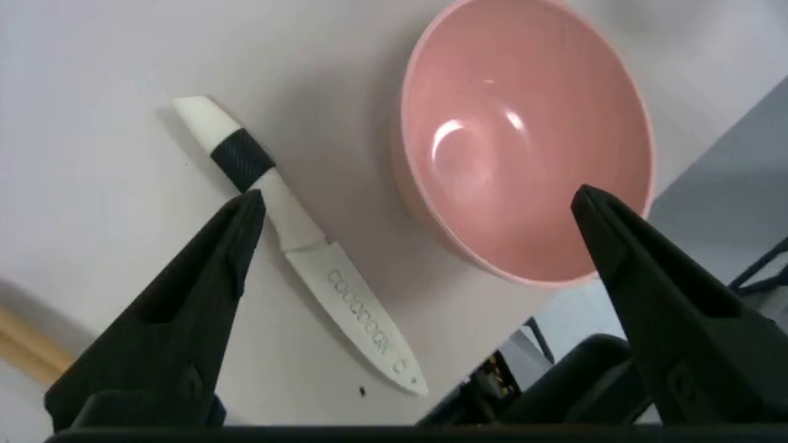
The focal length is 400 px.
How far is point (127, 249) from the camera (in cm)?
19.7
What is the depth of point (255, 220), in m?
0.120
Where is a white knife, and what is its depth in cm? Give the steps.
Position in the image: (318, 259)
Edges: (195, 96), (420, 394)
Span in the image = √((420 - 195)² + (394 - 96)²) = 373 px
Physical span ≈ 20.4 cm
Distance from the camera = focal length · physical span / span in the image = 400 · 20.4 / 373 = 21.9 cm
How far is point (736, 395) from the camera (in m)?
0.070
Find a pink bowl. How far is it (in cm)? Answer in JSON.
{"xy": [526, 127], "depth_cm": 25.8}
